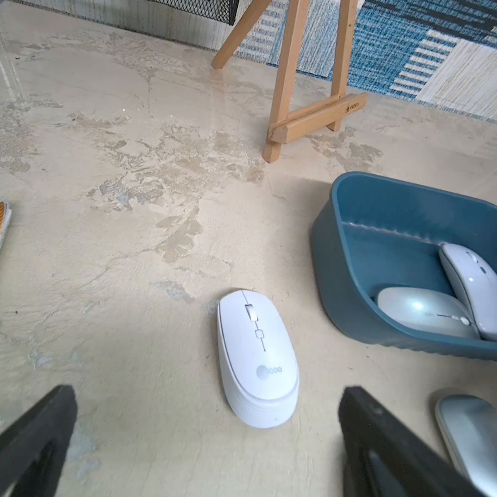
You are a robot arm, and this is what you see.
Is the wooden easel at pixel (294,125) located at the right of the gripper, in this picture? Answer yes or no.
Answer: yes
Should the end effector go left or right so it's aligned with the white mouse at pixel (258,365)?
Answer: Pretty sure it's right.
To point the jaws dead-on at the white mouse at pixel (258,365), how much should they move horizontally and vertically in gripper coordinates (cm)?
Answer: It's 3.4 centimeters right and 7.7 centimeters down.
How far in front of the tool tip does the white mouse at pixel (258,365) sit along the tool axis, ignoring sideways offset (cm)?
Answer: 7.9 centimeters ahead.
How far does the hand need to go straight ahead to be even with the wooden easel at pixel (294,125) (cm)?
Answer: I'd say 27.9 centimeters.
